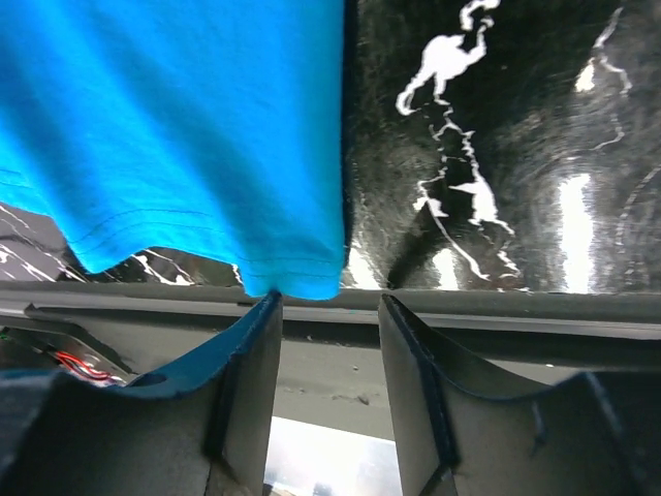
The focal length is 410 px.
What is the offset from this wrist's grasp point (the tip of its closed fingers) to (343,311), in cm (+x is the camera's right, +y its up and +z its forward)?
(0.6, -0.8, 3.8)

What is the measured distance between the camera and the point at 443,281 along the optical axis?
0.452 ft

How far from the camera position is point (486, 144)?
95 mm

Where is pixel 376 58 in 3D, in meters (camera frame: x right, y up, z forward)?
(0.009, 0.043, 0.088)

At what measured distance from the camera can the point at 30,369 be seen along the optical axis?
0.347 meters

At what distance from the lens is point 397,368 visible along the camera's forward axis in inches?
4.60

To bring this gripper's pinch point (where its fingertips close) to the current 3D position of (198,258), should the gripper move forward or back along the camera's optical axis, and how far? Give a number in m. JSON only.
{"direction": "forward", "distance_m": 0.029}

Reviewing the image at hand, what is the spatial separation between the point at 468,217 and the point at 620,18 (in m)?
0.055

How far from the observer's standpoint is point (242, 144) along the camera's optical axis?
10.6cm

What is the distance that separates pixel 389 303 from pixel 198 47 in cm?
9.4

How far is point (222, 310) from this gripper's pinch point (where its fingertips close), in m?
0.100

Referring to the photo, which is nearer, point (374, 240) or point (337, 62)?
point (337, 62)

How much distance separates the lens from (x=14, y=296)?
1.133 feet

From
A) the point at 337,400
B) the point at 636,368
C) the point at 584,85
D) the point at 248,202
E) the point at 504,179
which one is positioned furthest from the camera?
the point at 337,400

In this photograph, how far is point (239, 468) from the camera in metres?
0.086

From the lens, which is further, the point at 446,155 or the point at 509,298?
the point at 509,298

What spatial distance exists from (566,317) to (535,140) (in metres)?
0.091

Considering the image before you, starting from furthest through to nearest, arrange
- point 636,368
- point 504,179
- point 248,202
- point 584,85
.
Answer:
point 636,368 → point 248,202 → point 504,179 → point 584,85

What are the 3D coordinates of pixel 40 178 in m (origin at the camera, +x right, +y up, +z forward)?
(-0.090, 0.023, 0.122)

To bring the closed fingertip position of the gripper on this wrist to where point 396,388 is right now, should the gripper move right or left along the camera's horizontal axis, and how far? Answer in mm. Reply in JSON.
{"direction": "right", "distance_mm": 20}

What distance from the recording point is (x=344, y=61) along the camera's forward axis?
0.091 metres

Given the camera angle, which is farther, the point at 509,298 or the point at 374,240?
the point at 509,298

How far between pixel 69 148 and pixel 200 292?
0.108m

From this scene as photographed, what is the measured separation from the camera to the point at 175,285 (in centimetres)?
20.8

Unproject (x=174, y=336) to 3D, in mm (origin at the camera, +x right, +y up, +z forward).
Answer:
(-105, -55, 262)

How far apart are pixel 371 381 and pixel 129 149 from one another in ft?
0.520
